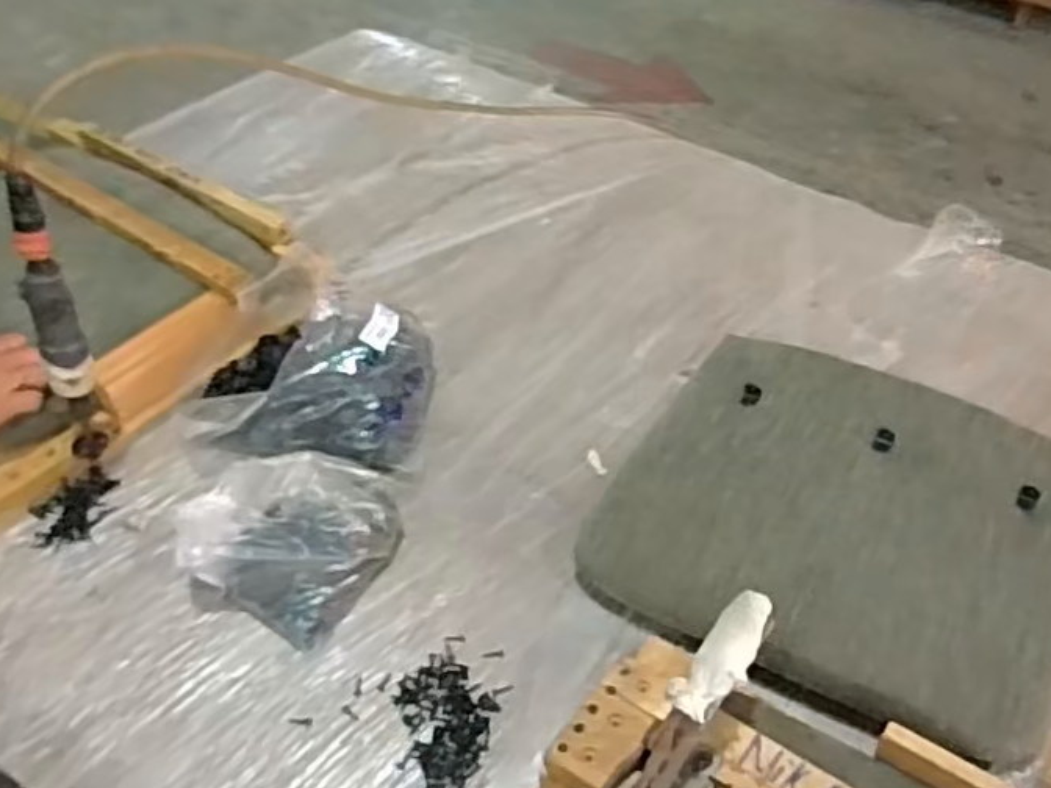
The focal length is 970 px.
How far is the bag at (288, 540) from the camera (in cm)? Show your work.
Opposite edges: (175, 539), (403, 539)
Real size: about 21.0 cm
Size in pixels = 403 - 175 = 228 px
Distance = focal length * real size / size in pixels = 970 * 21.0 / 228 = 89.3 cm
